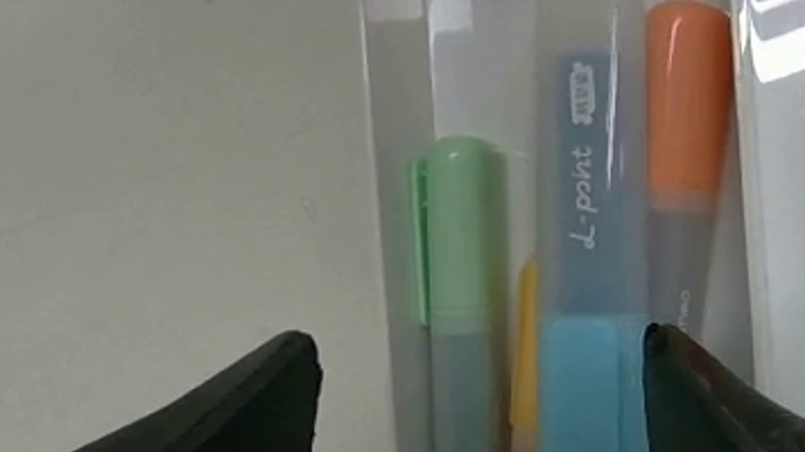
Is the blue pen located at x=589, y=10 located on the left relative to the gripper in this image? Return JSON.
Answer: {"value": false}
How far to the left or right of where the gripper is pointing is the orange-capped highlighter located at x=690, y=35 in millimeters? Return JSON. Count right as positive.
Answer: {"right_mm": 44}
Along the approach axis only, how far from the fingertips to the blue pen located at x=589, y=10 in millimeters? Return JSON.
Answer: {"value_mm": 92}
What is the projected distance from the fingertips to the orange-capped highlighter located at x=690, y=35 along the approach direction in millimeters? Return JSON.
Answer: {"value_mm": 73}
